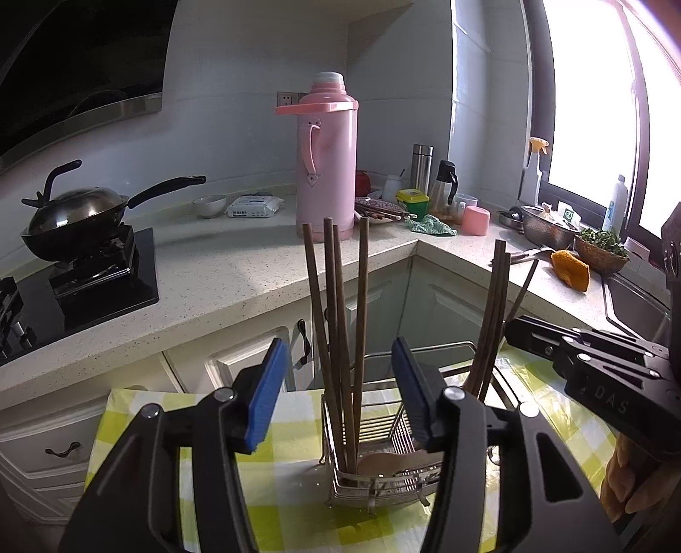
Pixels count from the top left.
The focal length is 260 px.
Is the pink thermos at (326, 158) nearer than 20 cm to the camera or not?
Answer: No.
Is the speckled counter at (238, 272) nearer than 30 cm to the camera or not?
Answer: No.
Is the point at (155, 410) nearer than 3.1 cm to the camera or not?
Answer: No.
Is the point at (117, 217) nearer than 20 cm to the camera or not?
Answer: No.
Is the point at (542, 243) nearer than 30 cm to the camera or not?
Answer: No.
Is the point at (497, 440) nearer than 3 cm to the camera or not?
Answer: No.
